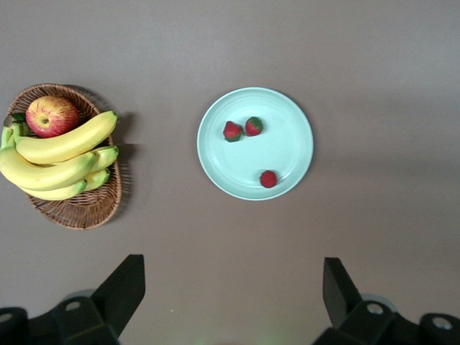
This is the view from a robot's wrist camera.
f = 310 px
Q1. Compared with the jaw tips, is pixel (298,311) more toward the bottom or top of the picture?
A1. bottom

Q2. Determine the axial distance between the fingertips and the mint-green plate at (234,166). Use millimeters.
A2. 396

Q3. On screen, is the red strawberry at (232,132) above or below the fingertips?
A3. above

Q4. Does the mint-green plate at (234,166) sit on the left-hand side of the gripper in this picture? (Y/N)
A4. Y

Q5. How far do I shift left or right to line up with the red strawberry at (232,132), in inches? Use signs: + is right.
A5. -1.0

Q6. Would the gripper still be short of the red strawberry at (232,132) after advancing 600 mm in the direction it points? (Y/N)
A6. N

